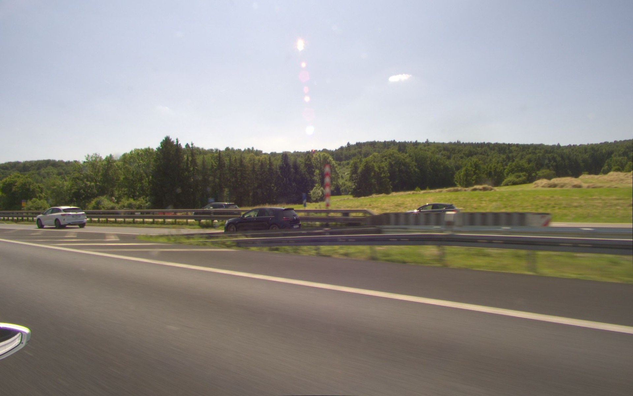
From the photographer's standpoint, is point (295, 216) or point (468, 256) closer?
point (468, 256)

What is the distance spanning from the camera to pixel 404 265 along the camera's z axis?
27.5 feet

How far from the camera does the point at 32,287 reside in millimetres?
6106

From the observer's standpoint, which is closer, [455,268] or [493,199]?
[455,268]

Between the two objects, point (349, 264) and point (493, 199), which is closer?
point (349, 264)

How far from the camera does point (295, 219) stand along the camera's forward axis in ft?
50.3

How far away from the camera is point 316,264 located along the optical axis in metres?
8.51

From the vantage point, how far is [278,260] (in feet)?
29.9

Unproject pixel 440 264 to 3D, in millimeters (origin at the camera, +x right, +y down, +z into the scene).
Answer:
(3258, 1521, 8531)

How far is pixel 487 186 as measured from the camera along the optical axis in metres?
42.1

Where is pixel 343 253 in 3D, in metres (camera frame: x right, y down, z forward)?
(0.87, 1.56, 10.54)

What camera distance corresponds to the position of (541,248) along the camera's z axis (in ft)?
24.2

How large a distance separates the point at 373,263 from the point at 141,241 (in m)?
11.1

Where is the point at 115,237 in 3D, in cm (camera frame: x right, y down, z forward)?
(-999, 161, 1609)

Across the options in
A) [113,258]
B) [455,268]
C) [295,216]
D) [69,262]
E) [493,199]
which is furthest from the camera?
[493,199]

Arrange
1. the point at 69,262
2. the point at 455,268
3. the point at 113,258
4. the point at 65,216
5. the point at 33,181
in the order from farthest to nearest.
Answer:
the point at 33,181, the point at 65,216, the point at 113,258, the point at 69,262, the point at 455,268

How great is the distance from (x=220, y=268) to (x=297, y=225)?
740 cm

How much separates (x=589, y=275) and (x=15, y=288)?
38.0 ft

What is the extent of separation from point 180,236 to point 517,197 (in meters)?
30.6

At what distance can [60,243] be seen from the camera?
1371 centimetres

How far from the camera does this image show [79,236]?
55.8 feet

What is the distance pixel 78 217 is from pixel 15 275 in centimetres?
2032

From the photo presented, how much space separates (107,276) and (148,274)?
0.83 meters
